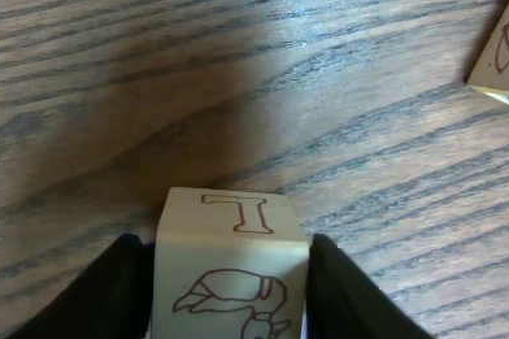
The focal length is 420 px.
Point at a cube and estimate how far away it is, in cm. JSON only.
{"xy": [231, 243], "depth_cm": 7.9}
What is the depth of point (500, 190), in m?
0.111
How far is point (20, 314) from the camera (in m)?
0.118
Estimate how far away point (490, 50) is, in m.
0.102
